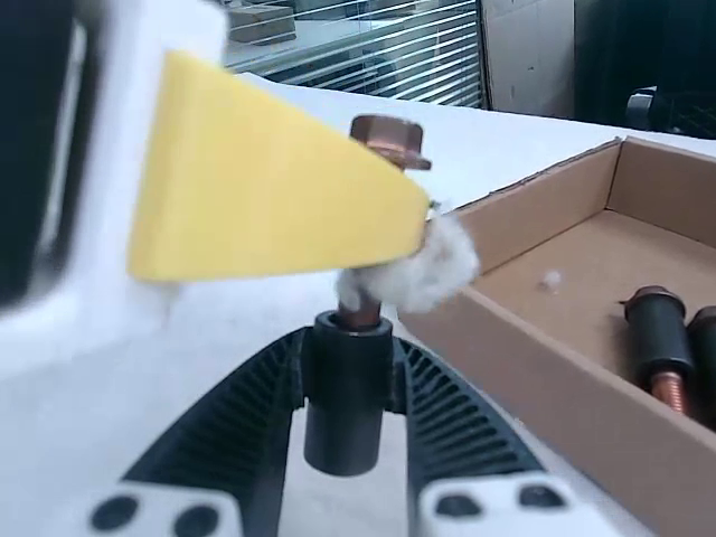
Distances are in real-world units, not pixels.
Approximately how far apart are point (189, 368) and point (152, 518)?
0.581 ft

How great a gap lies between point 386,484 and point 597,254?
159 mm

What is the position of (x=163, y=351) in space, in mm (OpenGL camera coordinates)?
(-92, -45, -251)

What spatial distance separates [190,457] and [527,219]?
0.213 m

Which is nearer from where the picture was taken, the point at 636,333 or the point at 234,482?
the point at 234,482

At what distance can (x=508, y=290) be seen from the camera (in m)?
0.243

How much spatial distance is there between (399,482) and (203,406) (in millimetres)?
103

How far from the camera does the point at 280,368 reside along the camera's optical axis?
0.353ft

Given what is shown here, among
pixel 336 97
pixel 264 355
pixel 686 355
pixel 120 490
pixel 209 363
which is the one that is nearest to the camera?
pixel 120 490

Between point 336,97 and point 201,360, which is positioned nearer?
point 201,360

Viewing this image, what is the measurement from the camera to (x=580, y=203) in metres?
0.273

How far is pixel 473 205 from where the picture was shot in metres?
0.228

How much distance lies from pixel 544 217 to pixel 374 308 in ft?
0.574

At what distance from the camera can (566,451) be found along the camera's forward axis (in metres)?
0.168

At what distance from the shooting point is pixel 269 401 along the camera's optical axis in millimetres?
98

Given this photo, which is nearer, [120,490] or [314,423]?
[120,490]

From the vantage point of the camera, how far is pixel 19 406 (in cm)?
23.1

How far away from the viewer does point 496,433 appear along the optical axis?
8.9 cm

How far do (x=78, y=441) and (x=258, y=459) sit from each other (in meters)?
0.166

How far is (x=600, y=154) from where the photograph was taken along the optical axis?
0.857 ft

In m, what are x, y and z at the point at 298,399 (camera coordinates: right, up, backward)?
(-0.011, -0.030, -0.109)

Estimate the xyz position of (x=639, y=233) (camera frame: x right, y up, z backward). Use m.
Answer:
(0.150, 0.014, -0.266)

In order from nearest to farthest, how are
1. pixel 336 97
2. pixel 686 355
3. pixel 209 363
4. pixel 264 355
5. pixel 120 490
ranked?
pixel 120 490, pixel 264 355, pixel 686 355, pixel 209 363, pixel 336 97
